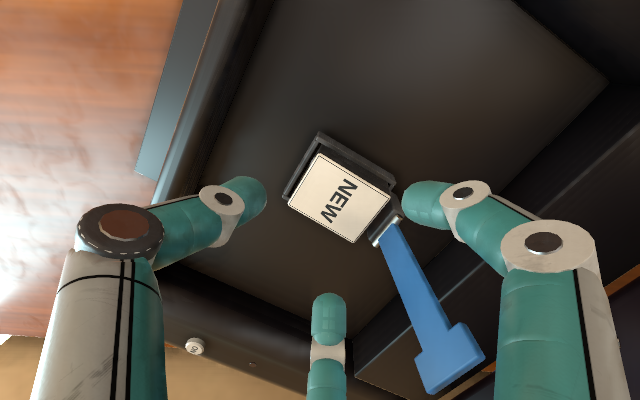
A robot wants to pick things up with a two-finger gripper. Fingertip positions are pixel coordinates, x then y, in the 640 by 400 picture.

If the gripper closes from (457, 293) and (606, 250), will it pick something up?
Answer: No

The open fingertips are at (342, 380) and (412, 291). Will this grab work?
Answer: No

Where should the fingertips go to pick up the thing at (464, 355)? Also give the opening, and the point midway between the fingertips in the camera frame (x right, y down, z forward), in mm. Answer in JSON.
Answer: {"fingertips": [[383, 354], [467, 245]], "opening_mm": 74, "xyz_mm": [46, 49, 131]}

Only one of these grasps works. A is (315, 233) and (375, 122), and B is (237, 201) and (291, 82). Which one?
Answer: A

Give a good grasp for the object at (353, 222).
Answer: [[315, 224], [369, 132]]

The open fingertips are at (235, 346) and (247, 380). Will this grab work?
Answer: No

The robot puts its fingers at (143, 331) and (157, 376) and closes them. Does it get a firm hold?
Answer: No

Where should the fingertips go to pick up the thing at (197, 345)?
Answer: [[174, 334], [218, 350]]

